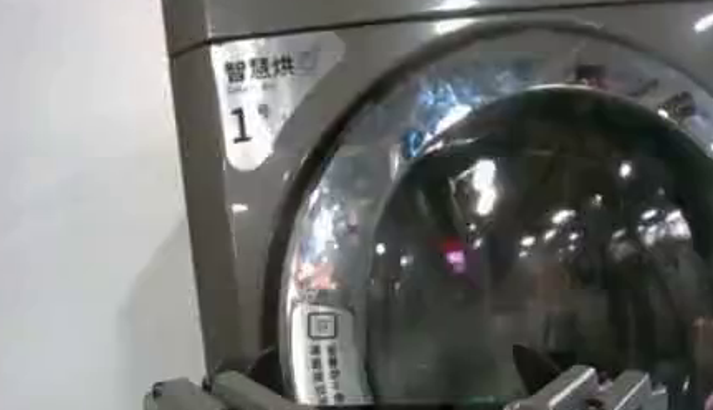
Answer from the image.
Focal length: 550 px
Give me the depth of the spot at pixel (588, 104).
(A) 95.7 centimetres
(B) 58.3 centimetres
(B)
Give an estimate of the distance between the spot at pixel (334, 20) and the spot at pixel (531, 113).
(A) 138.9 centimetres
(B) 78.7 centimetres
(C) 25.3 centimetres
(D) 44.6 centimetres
(C)
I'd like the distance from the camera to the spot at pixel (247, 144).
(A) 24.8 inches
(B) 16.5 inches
(A)
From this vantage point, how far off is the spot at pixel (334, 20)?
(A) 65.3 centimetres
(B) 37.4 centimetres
(A)
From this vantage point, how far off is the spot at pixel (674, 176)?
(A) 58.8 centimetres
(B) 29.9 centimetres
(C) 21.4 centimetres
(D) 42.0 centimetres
(A)
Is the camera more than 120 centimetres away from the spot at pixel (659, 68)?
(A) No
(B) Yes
(A)
